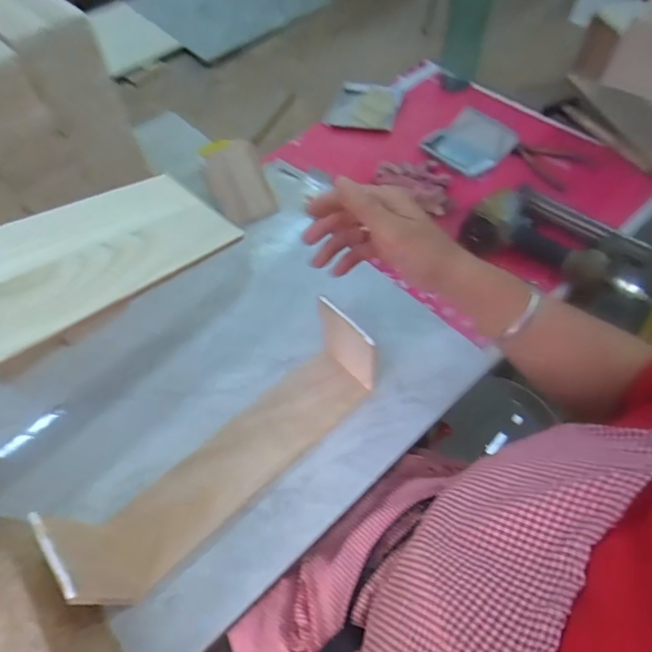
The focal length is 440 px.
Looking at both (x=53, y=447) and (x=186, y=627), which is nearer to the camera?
(x=186, y=627)

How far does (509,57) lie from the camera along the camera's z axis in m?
1.004

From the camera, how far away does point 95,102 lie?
571mm

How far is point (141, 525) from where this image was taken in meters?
0.463

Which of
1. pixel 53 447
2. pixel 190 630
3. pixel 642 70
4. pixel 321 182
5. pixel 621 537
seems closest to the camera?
pixel 621 537

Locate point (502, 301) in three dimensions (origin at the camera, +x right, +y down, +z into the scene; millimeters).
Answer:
(160, -22, 395)

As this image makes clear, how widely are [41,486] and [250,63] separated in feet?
3.008

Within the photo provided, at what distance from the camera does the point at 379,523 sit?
48.3 cm

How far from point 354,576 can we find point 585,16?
1235mm

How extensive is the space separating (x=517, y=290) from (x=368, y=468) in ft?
0.838

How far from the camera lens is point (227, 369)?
0.581m

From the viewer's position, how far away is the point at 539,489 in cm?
26.0

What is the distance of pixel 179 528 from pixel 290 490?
12.3 cm

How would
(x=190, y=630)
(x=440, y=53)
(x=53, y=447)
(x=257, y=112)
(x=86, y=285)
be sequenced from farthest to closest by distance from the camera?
(x=440, y=53), (x=257, y=112), (x=53, y=447), (x=190, y=630), (x=86, y=285)

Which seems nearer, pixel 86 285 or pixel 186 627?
pixel 86 285

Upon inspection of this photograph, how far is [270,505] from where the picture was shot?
1.581 ft

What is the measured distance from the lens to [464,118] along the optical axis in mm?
811

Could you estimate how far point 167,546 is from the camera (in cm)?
46.1

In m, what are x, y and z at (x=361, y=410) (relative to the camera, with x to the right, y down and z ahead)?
(0.043, 0.103, 0.532)

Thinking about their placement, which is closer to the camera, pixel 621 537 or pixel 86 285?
pixel 621 537

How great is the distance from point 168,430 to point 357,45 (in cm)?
105.1

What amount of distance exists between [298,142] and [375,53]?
453 millimetres

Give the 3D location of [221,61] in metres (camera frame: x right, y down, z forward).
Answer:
(-0.231, -0.588, 0.974)
